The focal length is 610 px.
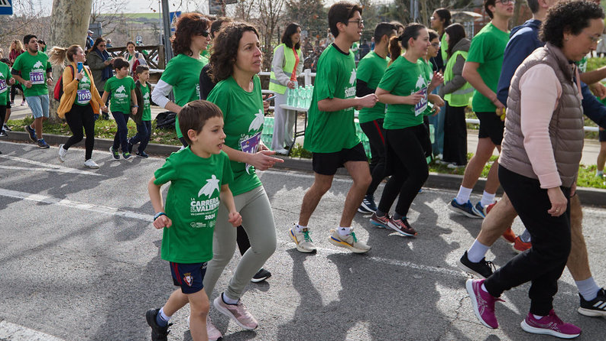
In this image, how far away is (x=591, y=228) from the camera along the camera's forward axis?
5.89 meters

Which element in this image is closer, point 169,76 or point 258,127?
point 258,127

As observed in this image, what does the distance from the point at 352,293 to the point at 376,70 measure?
2.78 metres

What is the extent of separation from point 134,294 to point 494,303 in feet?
8.17

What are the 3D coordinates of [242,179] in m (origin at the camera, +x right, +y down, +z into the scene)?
(-0.37, 0.05, 3.77)

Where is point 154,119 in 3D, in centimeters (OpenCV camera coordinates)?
(-346, -119, 1412)

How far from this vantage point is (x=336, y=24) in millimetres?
5039

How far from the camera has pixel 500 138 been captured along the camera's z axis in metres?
5.62

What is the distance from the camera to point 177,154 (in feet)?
10.3

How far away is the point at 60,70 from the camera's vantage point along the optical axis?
1457cm

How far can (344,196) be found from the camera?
23.8ft

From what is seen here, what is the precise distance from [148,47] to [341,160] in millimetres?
17908

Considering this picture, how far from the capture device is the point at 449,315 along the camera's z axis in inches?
159

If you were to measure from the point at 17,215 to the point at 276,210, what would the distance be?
2917 millimetres

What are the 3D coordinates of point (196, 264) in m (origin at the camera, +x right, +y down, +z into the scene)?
(-0.56, 0.49, 3.15)

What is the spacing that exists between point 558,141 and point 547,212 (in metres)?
0.39

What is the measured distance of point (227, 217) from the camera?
3629mm

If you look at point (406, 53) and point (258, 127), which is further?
point (406, 53)

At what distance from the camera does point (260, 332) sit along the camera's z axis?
151 inches

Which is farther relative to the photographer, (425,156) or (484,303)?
(425,156)

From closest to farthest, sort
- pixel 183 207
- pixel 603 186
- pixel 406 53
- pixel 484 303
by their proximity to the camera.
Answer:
pixel 183 207 < pixel 484 303 < pixel 406 53 < pixel 603 186

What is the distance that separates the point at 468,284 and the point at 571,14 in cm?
167

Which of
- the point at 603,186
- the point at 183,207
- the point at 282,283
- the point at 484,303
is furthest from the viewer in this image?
the point at 603,186
